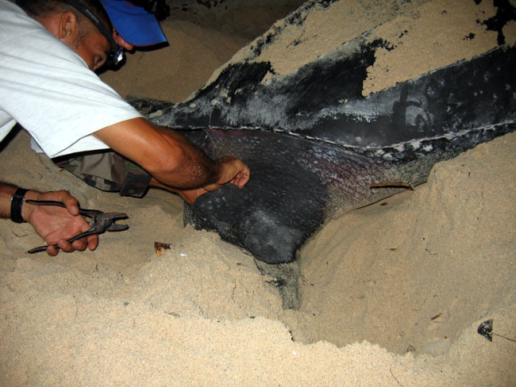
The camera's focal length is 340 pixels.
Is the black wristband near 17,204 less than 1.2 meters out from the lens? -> Yes
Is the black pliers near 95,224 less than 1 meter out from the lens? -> Yes
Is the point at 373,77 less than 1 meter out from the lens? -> Yes
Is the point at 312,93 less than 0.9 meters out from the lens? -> Yes
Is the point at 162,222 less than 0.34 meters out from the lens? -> No
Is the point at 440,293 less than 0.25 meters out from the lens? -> No
